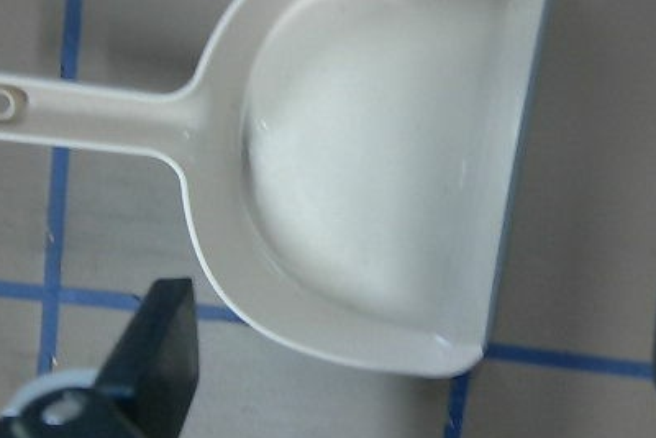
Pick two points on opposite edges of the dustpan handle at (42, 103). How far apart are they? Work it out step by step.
True size ≈ 3.3 cm
Endpoints: (37, 144), (45, 79)
Size in pixels = √((45 − 37)² + (144 − 79)²) = 65 px
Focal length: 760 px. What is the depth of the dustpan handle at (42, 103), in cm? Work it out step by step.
Depth = focal length × true size ÷ size in pixels = 760 × 3.3 ÷ 65 = 38.6 cm
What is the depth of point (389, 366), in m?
0.415
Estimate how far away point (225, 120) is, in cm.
41.5
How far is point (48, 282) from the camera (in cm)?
42.7
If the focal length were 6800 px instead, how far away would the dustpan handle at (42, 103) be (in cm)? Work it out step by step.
Depth = focal length × true size ÷ size in pixels = 6800 × 3.3 ÷ 65 = 345.2 cm
